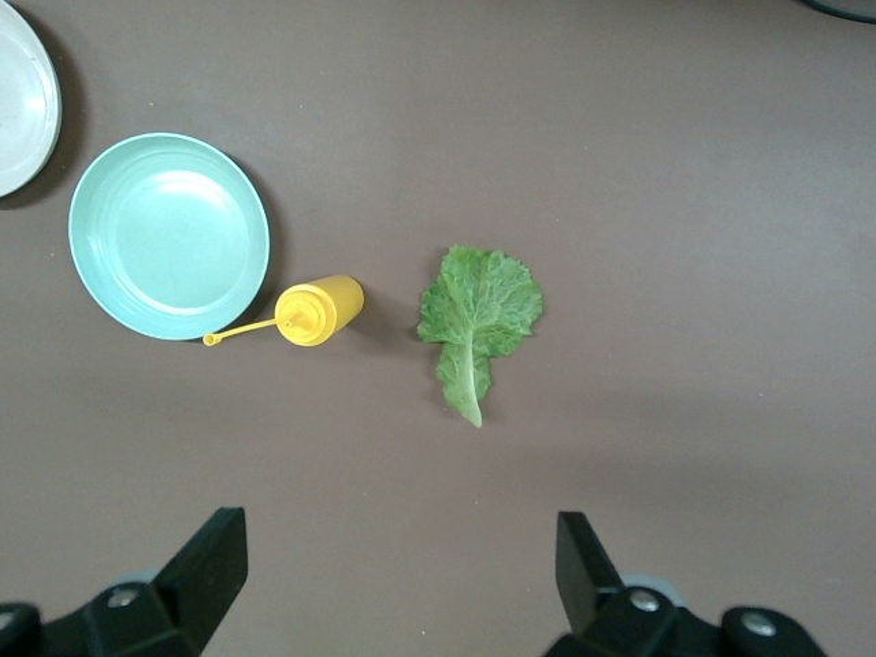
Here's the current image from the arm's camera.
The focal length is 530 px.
### If the box drawn around the yellow squeeze bottle near (311, 311) is expanded until it covers the leaf near (482, 304) too, which vertical edge of the box stays where it was, the left or right one?
Left

### If the arm picks up the yellow squeeze bottle near (311, 311) and sets it down on the leaf near (482, 304), is its sideways motion in the image leftward?
No

